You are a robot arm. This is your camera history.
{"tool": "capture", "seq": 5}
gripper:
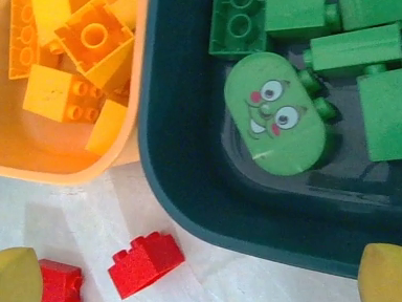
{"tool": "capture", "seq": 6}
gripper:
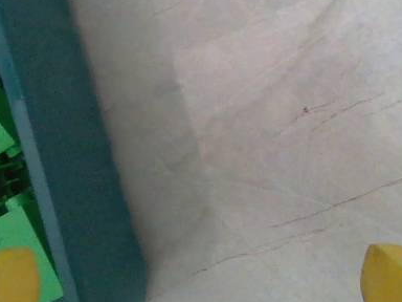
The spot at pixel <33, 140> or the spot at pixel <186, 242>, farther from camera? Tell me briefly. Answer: The spot at pixel <186, 242>, by depth.
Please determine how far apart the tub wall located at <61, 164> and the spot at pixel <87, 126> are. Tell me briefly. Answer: The distance is about 0.033 m.
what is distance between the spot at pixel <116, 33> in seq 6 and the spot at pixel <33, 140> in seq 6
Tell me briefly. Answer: Around 0.076 m.
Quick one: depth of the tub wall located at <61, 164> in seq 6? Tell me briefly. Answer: 0.128 m.
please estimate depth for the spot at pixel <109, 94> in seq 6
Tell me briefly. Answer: About 0.177 m from the camera.
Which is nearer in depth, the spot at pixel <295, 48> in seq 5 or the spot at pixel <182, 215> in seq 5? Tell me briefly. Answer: the spot at pixel <182, 215> in seq 5
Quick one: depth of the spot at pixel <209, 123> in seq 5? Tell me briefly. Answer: Somewhere near 0.241 m.
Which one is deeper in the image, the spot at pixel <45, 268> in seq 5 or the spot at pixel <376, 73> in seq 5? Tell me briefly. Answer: The spot at pixel <45, 268> in seq 5 is further.
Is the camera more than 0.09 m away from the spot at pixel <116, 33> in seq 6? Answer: yes
